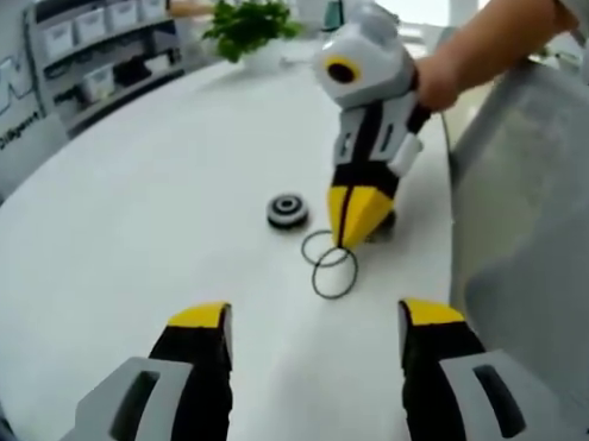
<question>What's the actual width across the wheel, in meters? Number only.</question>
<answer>0.041</answer>
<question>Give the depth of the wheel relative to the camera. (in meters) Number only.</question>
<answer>0.247</answer>
